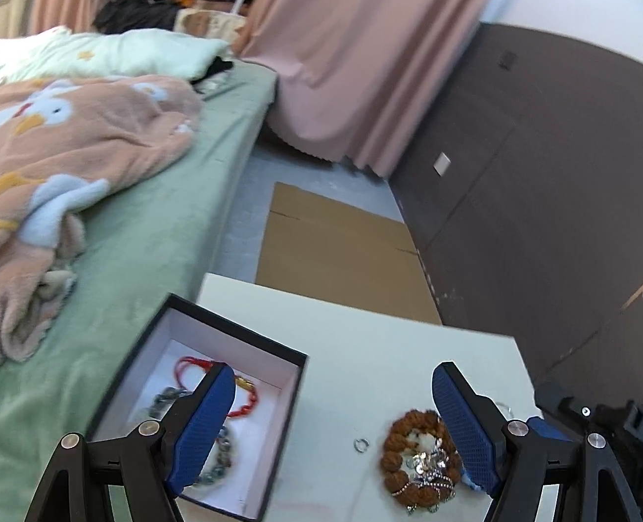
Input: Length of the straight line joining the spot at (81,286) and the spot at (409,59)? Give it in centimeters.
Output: Best guess: 156.9cm.
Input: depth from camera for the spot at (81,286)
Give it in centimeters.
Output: Approximately 21.5cm.
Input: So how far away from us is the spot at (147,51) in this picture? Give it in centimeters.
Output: The camera is 51.4cm from the spot at (147,51).
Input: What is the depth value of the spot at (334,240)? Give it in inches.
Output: I'd say 46.4in.
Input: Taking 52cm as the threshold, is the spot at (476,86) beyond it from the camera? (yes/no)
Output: yes
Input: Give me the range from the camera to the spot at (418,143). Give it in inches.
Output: The depth is 61.1in.
